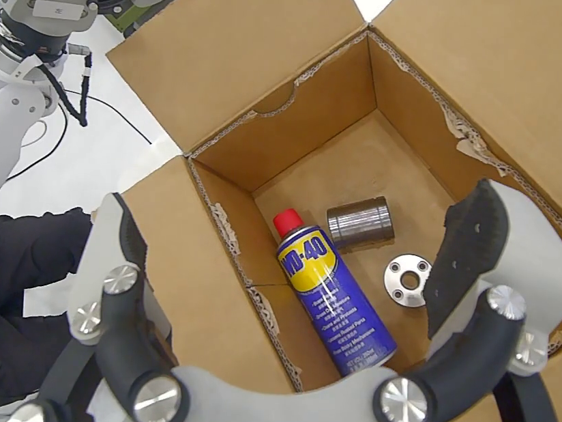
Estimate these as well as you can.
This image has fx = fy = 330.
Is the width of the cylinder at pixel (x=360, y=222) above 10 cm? Nope
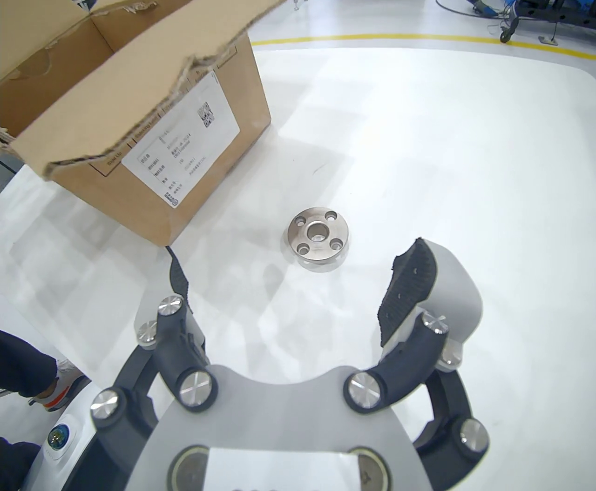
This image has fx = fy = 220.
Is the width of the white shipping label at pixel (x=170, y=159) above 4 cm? Yep
